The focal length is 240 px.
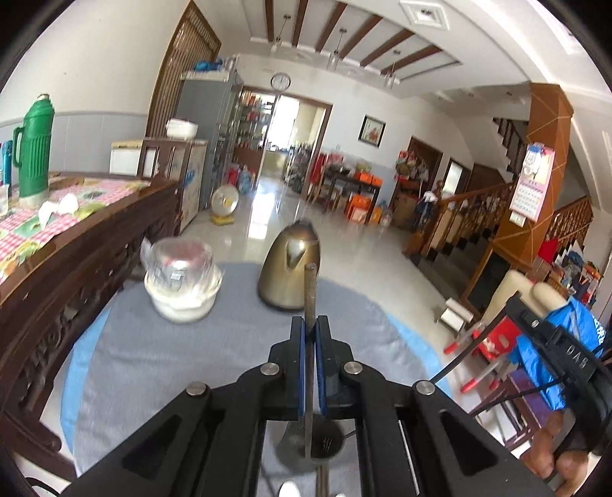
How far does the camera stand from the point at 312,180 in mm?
4280

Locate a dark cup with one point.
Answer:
(291, 455)

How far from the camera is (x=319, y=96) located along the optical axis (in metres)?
3.543

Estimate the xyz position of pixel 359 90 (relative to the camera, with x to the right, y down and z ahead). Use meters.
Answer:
(1.029, -3.272, 3.495)

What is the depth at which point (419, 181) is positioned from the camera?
14.615ft

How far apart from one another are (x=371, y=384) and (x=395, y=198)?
5.135 m

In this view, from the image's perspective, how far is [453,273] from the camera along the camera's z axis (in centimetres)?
242.5

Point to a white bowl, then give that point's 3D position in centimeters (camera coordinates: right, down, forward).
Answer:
(180,306), at (-24.8, 8.8, 41.3)

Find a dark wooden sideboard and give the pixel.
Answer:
(76, 259)

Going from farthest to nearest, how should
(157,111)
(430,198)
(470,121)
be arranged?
(470,121)
(430,198)
(157,111)

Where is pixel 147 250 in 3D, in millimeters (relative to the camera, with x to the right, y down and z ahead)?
(-317, -23, 394)

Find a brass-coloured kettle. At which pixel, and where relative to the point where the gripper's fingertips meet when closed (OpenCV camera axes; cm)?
(291, 268), offset (-3.2, -2.1, 40.6)

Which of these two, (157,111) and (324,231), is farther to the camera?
(324,231)

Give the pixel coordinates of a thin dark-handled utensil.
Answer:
(310,283)

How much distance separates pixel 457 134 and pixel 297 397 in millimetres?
5935

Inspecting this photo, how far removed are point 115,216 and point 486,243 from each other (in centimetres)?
372.4

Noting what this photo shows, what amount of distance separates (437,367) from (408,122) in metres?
4.890

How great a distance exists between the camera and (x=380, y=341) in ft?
1.886

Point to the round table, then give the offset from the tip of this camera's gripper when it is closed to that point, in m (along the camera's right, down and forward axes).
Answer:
(126, 367), offset (-0.329, 0.159, 0.174)

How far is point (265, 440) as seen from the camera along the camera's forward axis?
0.288 meters

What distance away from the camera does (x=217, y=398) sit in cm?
6.7

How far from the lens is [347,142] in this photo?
13.204ft

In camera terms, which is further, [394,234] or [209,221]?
[394,234]
